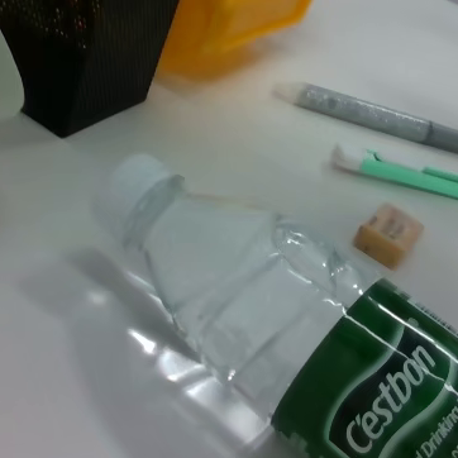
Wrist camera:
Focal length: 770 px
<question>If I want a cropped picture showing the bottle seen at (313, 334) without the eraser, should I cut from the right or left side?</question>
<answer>Right.</answer>
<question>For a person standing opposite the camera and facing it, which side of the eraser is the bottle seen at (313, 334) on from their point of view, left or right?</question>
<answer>Right.</answer>
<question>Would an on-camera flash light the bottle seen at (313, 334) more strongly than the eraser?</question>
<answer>Yes.</answer>
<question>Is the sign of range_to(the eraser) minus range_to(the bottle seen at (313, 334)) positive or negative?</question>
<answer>Positive.</answer>
